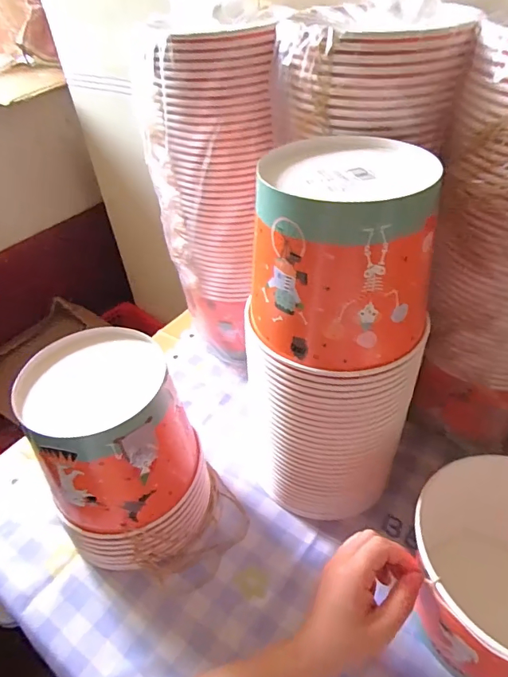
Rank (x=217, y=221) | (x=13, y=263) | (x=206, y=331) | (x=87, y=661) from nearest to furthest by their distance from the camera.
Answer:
(x=87, y=661)
(x=217, y=221)
(x=206, y=331)
(x=13, y=263)

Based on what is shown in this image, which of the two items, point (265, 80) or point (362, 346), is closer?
point (362, 346)

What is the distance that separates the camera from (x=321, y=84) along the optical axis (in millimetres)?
377

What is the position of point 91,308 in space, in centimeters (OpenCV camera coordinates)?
(-41.8, -7.7, 116.0)

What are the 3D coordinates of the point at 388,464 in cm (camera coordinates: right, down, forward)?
(14.7, 13.9, 49.3)

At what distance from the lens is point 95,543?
44.1 centimetres

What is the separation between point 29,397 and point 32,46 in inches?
42.36

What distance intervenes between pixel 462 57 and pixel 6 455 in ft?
2.13

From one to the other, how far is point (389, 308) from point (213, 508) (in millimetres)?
322

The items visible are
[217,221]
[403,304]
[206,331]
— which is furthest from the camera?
[206,331]

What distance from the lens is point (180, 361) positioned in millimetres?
702

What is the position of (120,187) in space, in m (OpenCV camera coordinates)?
(-0.316, -0.357, 1.064)

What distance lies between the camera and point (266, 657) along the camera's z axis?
0.34m

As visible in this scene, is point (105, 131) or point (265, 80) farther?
point (105, 131)

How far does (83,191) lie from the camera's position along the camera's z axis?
1.17 m

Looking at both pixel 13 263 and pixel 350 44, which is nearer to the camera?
pixel 350 44

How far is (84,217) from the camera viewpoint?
3.476 ft

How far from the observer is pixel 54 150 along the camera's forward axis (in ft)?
3.41

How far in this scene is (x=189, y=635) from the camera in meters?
0.42

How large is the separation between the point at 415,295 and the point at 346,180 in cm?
10.0

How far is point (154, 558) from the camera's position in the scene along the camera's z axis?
0.47m

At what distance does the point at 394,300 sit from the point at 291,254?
8.1 cm

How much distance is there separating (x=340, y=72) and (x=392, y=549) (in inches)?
15.19
